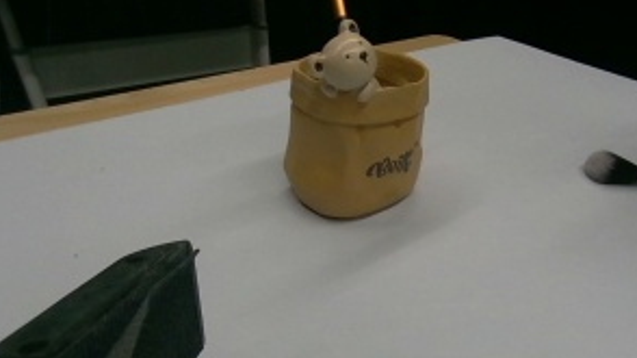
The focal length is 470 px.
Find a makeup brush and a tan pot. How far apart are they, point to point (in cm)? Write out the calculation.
Makeup brush: at (607, 168), depth: about 33.3 cm
Tan pot: at (354, 155), depth: about 25.3 cm
Offset across the image: about 17.5 cm
Depth offset = 33.3 - 25.3 = 8.0 cm
Total distance = sqrt(offset across the image^2 + depth offset^2) = sqrt(17.5^2 + 8.0^2) = 19.2 cm
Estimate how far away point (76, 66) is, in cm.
142.6
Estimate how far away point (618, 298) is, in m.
0.25
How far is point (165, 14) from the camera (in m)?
1.51
